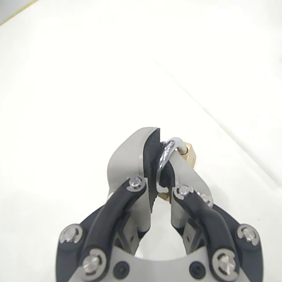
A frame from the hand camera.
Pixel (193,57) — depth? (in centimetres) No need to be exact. 20
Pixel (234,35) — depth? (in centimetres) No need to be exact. 20
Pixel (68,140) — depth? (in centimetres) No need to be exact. 20
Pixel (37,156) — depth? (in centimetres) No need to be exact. 21
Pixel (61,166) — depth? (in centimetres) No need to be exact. 20
